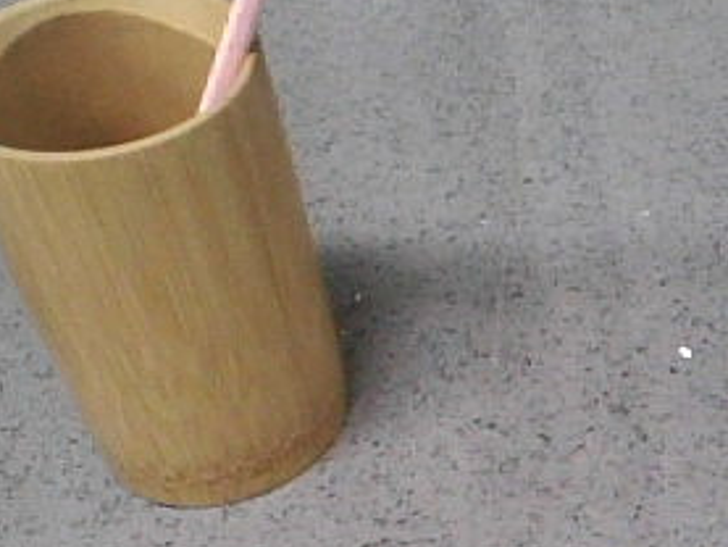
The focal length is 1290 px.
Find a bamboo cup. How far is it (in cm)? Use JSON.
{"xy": [159, 245], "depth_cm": 31.0}
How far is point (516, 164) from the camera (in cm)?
49.6
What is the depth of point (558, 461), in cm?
39.1
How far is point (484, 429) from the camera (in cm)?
40.2
